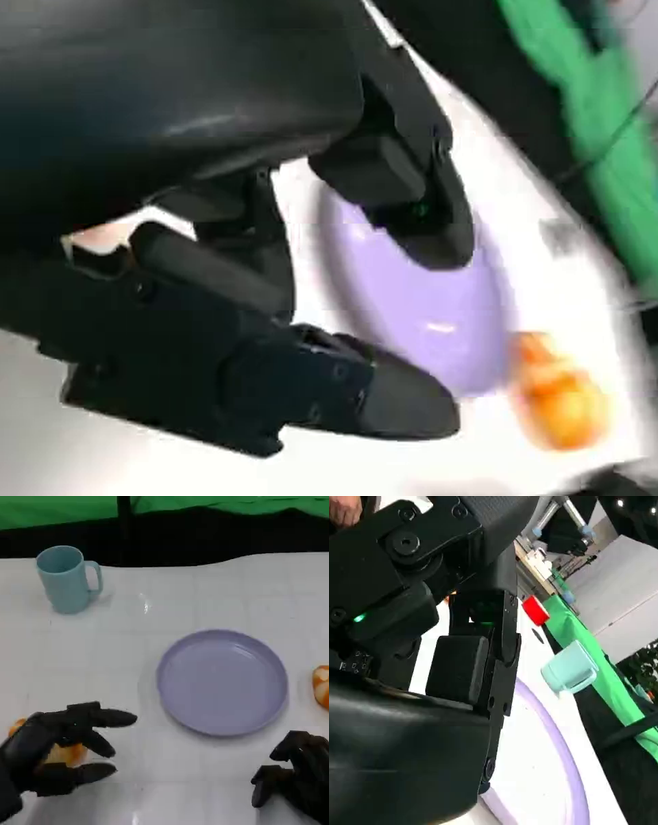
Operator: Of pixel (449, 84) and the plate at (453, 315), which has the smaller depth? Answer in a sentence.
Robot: Of pixel (449, 84) and the plate at (453, 315), the one in front from the camera's view is the plate at (453, 315).
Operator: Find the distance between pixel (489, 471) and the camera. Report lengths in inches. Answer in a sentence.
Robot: The range from the camera to pixel (489, 471) is 14.1in.
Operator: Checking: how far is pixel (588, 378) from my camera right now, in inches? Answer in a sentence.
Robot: In this image, the depth of pixel (588, 378) is roughly 17.2in.
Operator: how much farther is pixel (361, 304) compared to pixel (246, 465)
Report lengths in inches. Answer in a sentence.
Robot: The depth of pixel (361, 304) exceeds that of pixel (246, 465) by 3.2in.
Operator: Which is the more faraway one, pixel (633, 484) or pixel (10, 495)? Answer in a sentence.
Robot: Checking pixel (633, 484) against pixel (10, 495), the farther from the camera turns out to be pixel (633, 484).
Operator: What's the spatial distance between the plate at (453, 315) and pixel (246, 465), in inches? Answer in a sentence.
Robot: A string stretched from the plate at (453, 315) to pixel (246, 465) would measure 8.7in.
